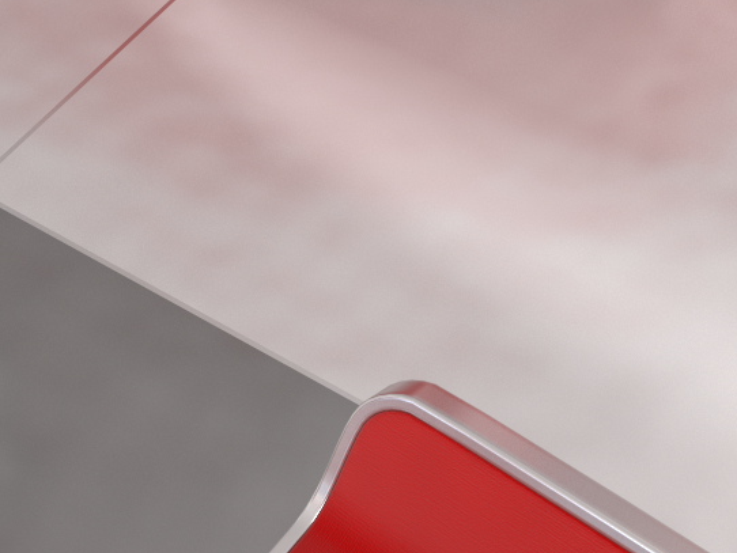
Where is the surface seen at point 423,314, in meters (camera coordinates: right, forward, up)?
(0.09, 2.00, -0.06)

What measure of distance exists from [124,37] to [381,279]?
0.76 meters

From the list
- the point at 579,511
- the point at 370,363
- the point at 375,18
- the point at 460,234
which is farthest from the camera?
the point at 375,18

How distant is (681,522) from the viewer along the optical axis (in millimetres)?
1795

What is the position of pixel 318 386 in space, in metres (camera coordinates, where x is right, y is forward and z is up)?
(-0.08, 1.90, -0.17)

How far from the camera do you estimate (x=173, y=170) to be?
2159mm

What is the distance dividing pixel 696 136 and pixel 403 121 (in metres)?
0.54

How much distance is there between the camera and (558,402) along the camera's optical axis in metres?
1.91

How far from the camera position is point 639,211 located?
2170 millimetres

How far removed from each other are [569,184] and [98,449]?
96 cm

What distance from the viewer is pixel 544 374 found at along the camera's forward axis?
6.37ft

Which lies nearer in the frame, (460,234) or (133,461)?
(133,461)

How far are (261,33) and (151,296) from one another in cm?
67

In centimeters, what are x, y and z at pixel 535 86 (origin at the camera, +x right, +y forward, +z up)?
(31, 235, 36)

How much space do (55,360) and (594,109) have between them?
111 centimetres

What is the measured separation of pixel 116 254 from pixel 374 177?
1.58 ft

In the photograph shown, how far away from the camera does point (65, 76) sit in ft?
7.52

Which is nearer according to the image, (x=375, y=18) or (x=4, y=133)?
(x=4, y=133)

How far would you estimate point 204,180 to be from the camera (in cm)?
215

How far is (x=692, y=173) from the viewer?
2.23 meters

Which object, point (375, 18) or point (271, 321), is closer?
point (271, 321)

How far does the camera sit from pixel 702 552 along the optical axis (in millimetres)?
837

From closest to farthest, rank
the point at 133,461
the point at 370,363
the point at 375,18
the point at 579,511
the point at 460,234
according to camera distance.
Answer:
the point at 579,511 → the point at 133,461 → the point at 370,363 → the point at 460,234 → the point at 375,18
